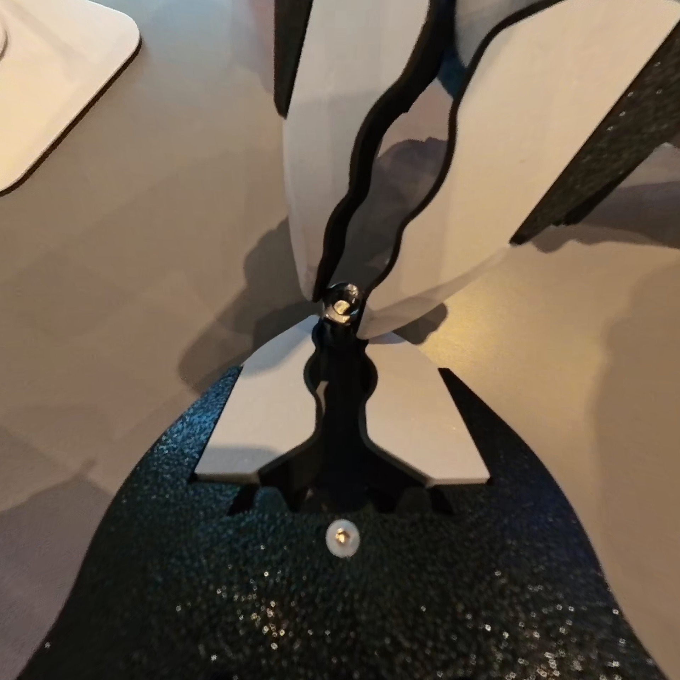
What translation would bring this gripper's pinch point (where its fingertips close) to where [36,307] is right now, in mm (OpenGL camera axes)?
(-164, 9, -10)

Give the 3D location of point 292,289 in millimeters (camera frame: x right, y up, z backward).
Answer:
(-26, 28, -157)

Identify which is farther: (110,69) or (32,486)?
(110,69)

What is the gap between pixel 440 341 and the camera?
14.9 cm

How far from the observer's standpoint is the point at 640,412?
0.140 m

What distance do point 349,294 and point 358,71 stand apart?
0.063m

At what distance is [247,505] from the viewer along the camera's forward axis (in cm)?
6.3

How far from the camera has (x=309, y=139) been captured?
0.077 m

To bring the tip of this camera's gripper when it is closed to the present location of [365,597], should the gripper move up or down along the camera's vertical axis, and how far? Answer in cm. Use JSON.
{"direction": "down", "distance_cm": 4.8}

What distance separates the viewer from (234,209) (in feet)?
0.555

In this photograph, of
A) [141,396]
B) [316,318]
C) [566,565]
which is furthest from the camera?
[141,396]

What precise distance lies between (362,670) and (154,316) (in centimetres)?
16.4

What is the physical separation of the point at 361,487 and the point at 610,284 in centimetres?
17.2

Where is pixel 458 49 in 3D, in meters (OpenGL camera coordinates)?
(0.030, 0.073, -0.072)

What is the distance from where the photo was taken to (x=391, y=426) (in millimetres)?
75

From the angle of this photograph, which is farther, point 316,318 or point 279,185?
point 279,185

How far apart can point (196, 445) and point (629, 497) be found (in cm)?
18.4

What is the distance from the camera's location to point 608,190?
7.6 centimetres

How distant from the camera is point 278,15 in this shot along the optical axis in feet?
0.224

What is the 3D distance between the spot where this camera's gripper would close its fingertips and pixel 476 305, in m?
0.075

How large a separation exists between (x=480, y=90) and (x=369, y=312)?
5.7cm

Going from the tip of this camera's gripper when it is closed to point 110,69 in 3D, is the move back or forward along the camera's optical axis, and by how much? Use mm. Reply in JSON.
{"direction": "forward", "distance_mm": 47}

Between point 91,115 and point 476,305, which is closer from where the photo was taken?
point 476,305

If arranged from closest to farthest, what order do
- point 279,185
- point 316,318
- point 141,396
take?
point 316,318 < point 141,396 < point 279,185

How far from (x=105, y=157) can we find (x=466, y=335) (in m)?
0.242

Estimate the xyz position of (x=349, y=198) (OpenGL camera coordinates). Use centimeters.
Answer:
(0.3, 4.0, -8.0)

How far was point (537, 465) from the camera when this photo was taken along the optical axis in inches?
2.59
